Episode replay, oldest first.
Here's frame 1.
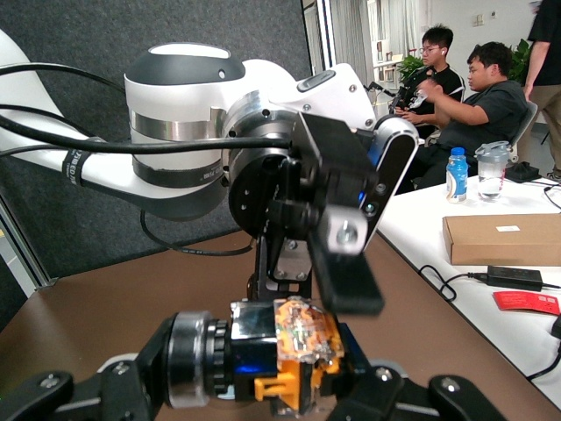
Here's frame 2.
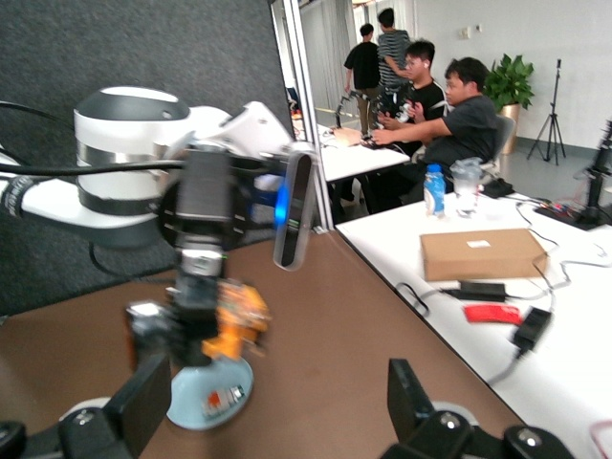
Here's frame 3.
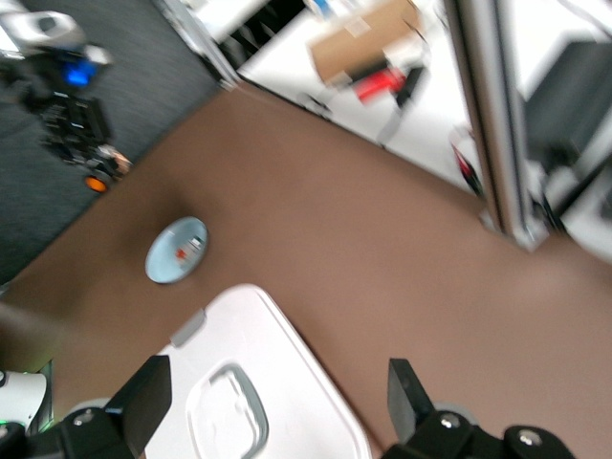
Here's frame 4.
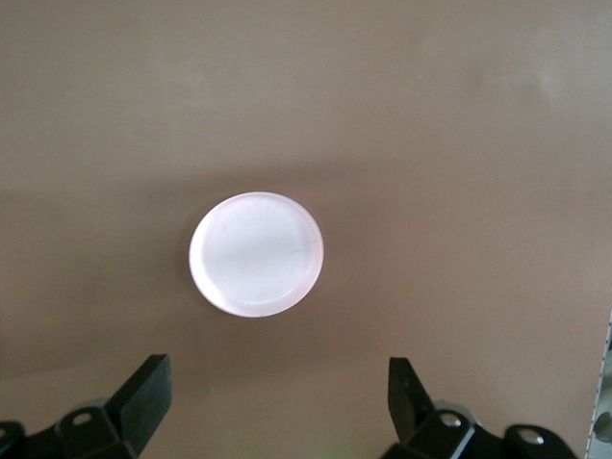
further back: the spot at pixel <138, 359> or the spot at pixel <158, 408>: spot at pixel <138, 359>
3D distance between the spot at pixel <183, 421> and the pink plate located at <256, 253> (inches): 11.9
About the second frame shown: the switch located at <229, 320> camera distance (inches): 11.9
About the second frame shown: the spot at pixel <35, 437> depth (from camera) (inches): 4.1
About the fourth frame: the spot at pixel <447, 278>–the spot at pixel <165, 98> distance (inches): 19.6
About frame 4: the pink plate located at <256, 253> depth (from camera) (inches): 21.1
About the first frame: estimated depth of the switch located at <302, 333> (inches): 4.9
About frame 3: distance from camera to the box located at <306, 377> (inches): 16.0
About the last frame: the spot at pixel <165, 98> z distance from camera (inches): 18.3
